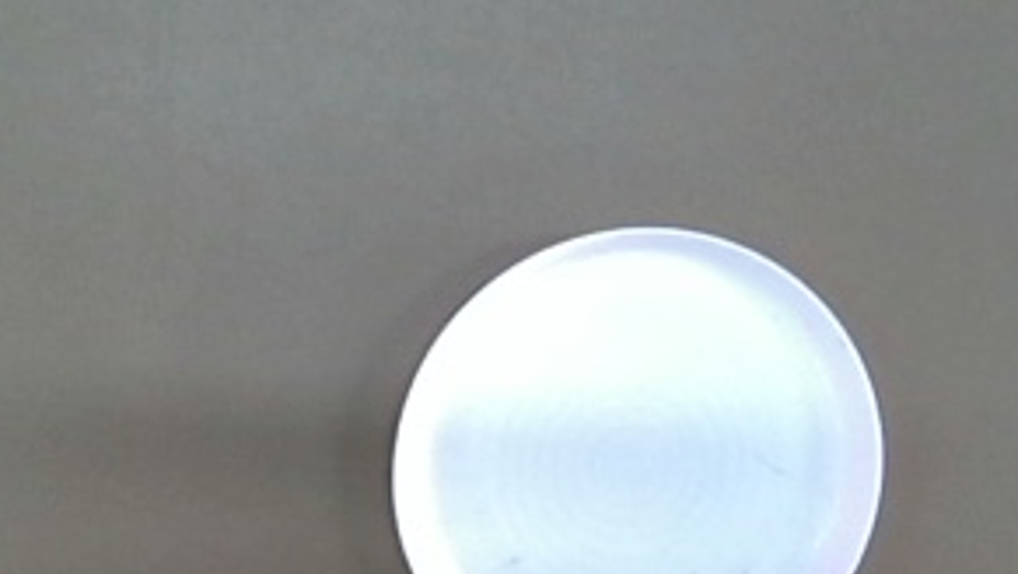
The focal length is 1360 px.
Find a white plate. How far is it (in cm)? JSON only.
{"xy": [641, 470], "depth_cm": 51.9}
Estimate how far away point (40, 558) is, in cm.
52.3
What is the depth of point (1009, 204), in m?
0.506
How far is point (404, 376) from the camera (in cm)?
51.3
